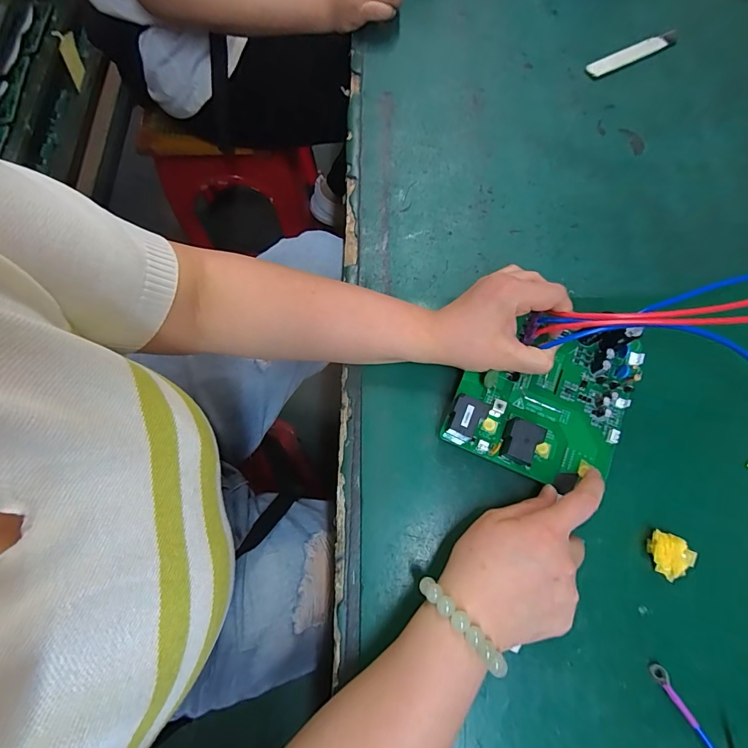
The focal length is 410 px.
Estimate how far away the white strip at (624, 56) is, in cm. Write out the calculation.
Edge pixels: (589, 75), (673, 38)
Real size ~ 11.6 cm
Size in pixels = sqrt((673 - 589)**2 + (75 - 38)**2) = 92 px
Depth = focal length * real size / size in pixels = 410 * 11.6 / 92 = 51.7 cm
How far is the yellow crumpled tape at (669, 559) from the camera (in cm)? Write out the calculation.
Edge pixels: (650, 534), (687, 573)
Real size ~ 4.3 cm
Size in pixels = sqrt((687 - 650)**2 + (573 - 534)**2) = 54 px
Depth = focal length * real size / size in pixels = 410 * 4.3 / 54 = 32.6 cm
